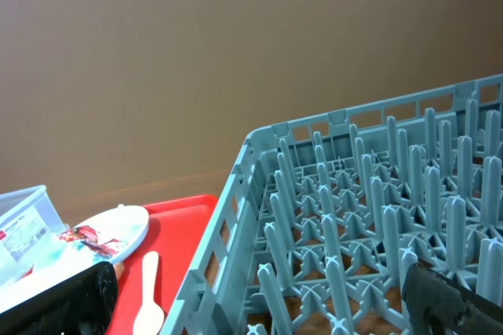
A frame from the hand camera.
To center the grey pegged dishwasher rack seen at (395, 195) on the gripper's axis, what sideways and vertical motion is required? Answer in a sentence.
Move 17.2 cm right and 12.4 cm down.
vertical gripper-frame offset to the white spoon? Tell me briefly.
21.2 cm down.
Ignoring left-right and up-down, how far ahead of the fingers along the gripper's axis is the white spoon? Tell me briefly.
Approx. 15.0 cm.
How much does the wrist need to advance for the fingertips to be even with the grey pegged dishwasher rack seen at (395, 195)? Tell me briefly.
The grey pegged dishwasher rack: 26.7 cm.
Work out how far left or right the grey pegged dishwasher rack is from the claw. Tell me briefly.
Just about 17.2 cm right.
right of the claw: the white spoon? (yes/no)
No
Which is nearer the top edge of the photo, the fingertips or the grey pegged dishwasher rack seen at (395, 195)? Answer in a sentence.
The grey pegged dishwasher rack seen at (395, 195) is closer to the top edge than the fingertips.
